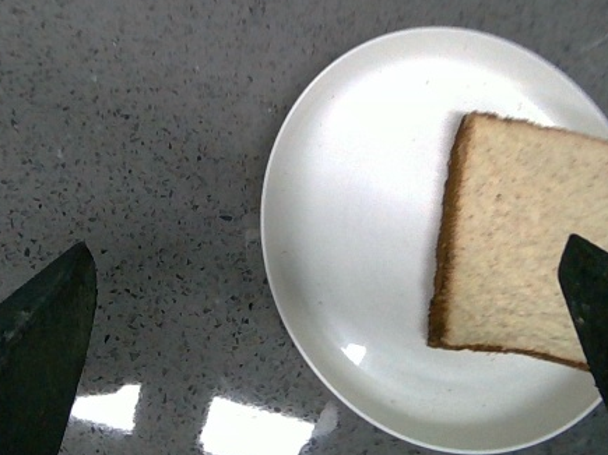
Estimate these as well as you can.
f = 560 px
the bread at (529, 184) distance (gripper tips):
17.8 centimeters.
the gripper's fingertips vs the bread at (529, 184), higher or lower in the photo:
Lower.
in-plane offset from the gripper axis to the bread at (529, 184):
Right 10.5 centimeters, down 6.7 centimeters.
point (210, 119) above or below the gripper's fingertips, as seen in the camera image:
Above.
